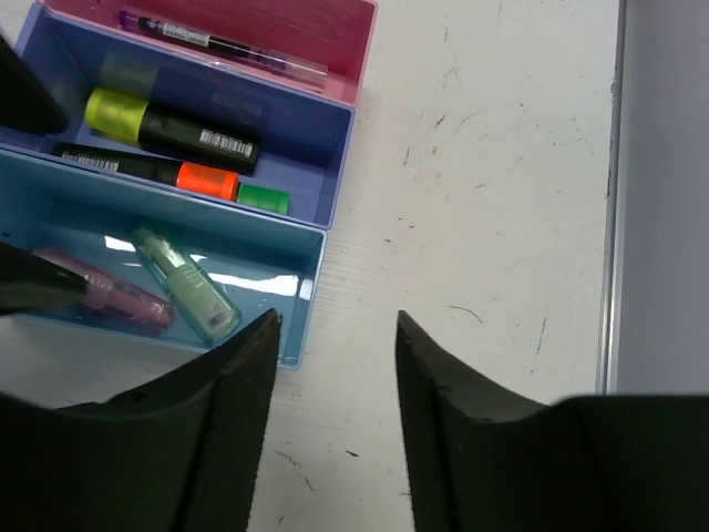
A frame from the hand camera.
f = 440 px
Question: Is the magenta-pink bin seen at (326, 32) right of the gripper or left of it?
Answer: left

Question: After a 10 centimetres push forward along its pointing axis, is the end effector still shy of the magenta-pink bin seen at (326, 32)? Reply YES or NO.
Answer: YES

